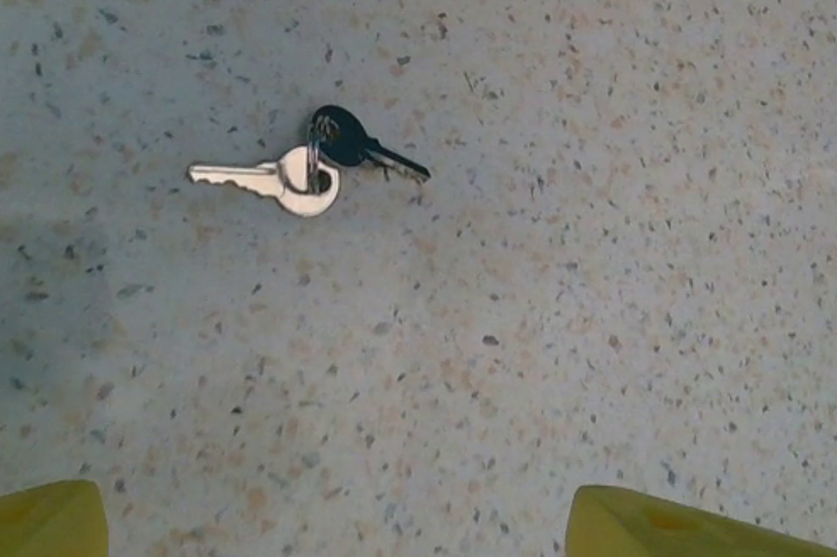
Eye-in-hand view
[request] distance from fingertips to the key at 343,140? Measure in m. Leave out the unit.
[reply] 0.075
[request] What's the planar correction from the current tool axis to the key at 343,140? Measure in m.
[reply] 0.001 right / 0.035 up
